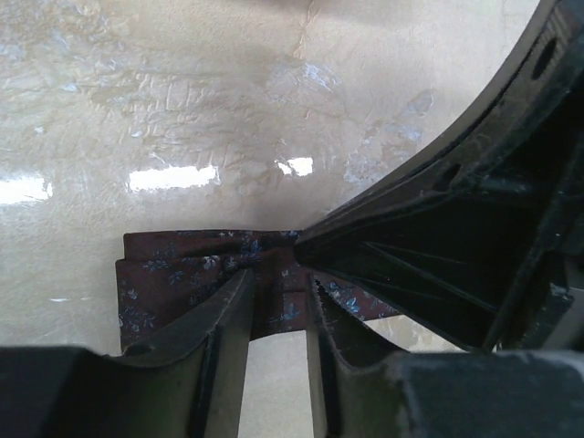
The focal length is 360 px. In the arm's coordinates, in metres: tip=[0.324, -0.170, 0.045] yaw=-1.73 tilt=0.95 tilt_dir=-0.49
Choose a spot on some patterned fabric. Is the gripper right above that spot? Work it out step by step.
Patterned fabric: at (171, 269)
Spot straight below the gripper: (262, 275)
Offset right in the picture ~ -0.043 m
Offset up in the picture ~ 0.006 m
Picture right, in the arm's axes = (cos(yaw), sin(yaw)) = (cos(-1.73), sin(-1.73)) = (-0.159, -0.987)
Picture up, in the arm's axes = (-sin(yaw), cos(yaw)) = (0.987, -0.159)
Move = offset right * picture right + offset up * picture up = -0.043 * (-0.159, -0.987) + 0.006 * (0.987, -0.159) = (0.013, 0.041) m
Goal = tip + move = (0.324, -0.170) + (0.013, 0.041) = (0.337, -0.129) m
Distance to move = sqrt(0.013**2 + 0.041**2) = 0.043 m
Lined up (within 0.02 m)? 0.043 >= 0.02, so no
